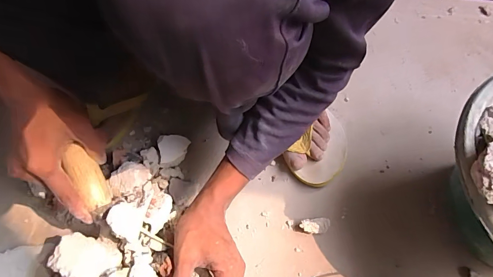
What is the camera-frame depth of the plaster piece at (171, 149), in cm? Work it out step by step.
Opposite edges: (157, 143), (190, 143)
Actual span parallel to the image plane ≈ 5.2 cm
Span in pixels = 190 − 157 = 33 px
Focal length ≈ 330 px
Distance = focal length × actual span ÷ span in pixels = 330 × 5.2 ÷ 33 = 52.0 cm
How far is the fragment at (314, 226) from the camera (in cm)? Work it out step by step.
Opposite edges: (298, 226), (330, 223)
Actual span parallel to the image plane ≈ 4.5 cm
Span in pixels = √((330 − 298)² + (226 − 223)²) = 32 px
Distance = focal length × actual span ÷ span in pixels = 330 × 4.5 ÷ 32 = 46.4 cm
